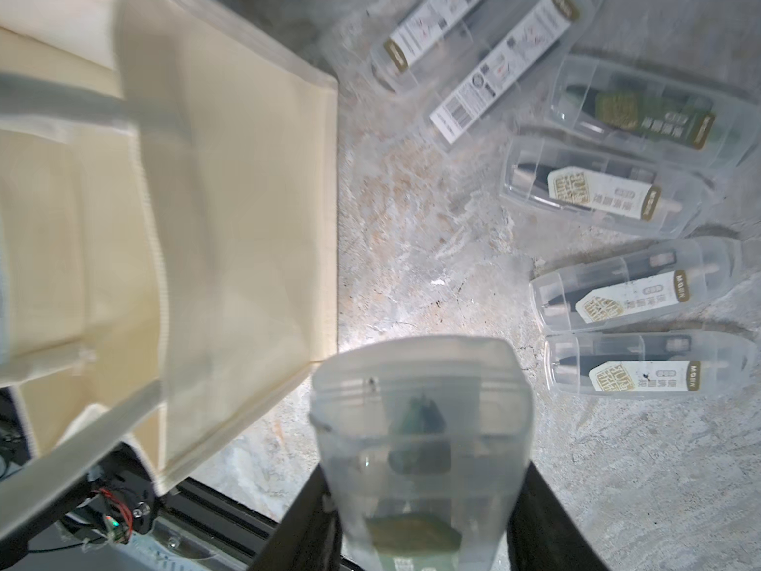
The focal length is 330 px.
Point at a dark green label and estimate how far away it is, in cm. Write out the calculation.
Position in the image: (651, 116)
Edges: (596, 103), (710, 130)
Apparent span = √((710 − 596)² + (130 − 103)²) = 117 px
Real span ≈ 7.8 cm
Distance = focal length × real span ÷ apparent span = 330 × 7.8 ÷ 117 = 22.0 cm
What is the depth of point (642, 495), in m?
0.273
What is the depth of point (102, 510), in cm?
35.9
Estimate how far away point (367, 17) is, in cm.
25.6
